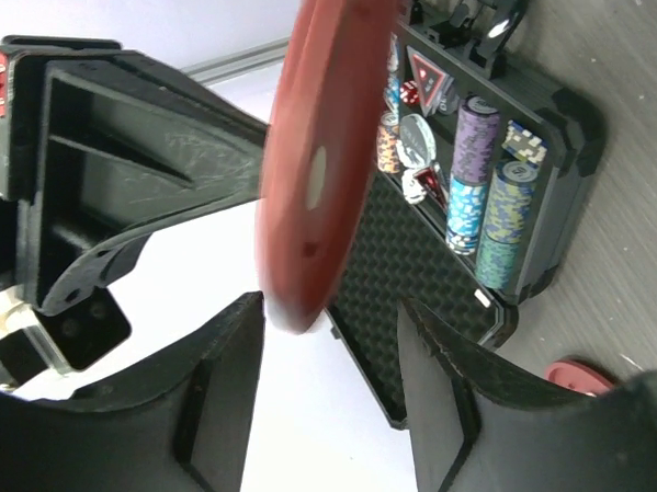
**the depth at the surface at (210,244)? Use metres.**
approx. 0.791 m

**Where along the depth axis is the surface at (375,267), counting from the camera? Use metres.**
approx. 0.636 m

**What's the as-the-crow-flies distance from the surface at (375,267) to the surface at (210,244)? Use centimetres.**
approx. 30.4 cm

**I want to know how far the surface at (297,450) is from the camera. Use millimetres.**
approx. 700 mm

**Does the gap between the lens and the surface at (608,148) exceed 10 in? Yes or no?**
yes

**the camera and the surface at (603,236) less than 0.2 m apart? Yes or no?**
no

